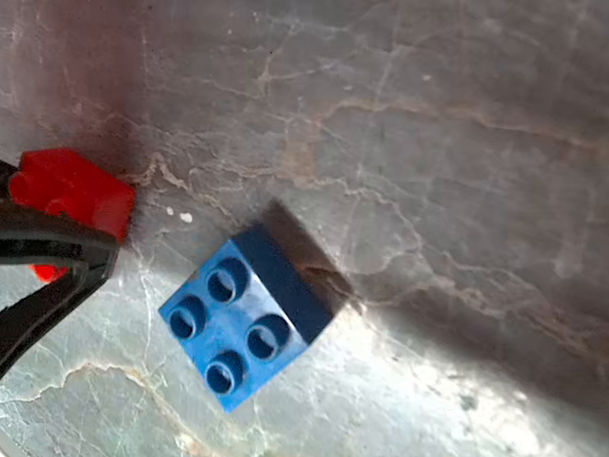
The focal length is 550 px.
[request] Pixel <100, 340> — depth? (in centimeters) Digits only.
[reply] 18.5
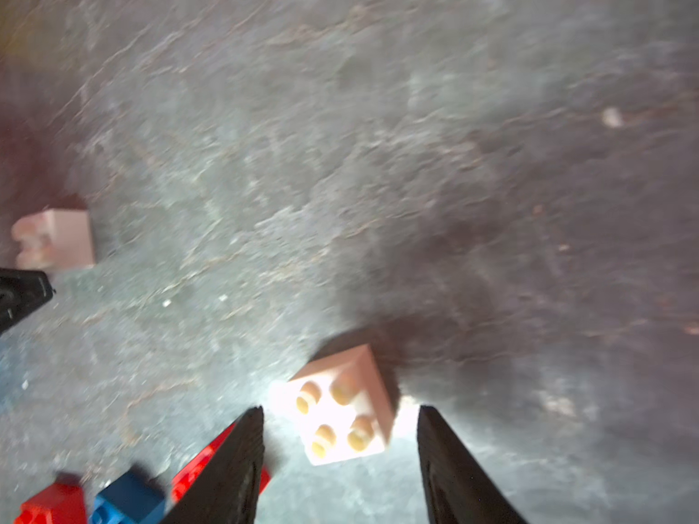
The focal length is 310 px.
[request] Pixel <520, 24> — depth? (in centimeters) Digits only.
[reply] 10.5
